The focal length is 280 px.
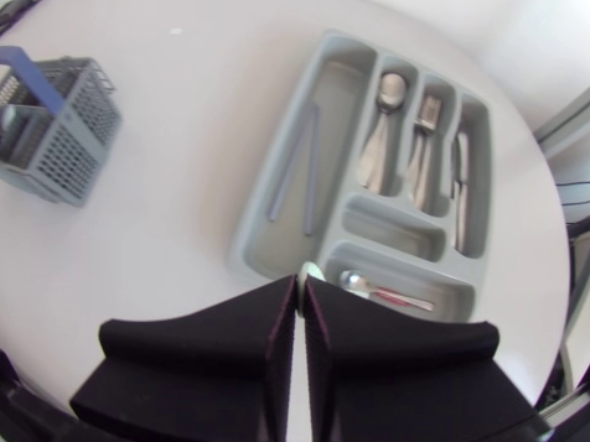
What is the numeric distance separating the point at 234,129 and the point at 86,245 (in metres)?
0.242

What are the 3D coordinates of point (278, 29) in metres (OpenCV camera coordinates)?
(-0.032, -0.331, 0.405)

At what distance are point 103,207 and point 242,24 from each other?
1.233ft

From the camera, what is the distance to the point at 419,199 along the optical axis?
1.103 ft

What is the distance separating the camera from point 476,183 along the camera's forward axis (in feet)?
1.072

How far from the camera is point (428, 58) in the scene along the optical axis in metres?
0.435

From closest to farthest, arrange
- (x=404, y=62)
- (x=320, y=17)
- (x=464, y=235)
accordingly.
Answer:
(x=464, y=235), (x=404, y=62), (x=320, y=17)

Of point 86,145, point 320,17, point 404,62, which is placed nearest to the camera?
point 86,145

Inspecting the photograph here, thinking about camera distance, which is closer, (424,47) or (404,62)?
(404,62)

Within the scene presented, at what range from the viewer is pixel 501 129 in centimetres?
40.9

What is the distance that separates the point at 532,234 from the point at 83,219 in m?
0.673

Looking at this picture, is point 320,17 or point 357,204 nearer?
point 357,204

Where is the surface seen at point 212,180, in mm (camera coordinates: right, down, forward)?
(-96, -47, 317)

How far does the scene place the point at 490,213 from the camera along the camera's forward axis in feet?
0.955

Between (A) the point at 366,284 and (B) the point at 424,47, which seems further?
(B) the point at 424,47

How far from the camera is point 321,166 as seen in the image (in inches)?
13.23

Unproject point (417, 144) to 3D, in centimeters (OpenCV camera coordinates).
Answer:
(16.9, -10.6, 35.5)

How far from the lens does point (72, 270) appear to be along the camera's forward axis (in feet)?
0.873

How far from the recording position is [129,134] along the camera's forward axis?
32.2cm

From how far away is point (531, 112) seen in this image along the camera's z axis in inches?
22.83

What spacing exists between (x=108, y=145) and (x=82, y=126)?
0.240 ft

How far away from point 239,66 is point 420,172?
303mm

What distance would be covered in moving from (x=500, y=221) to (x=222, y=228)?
1.303 feet
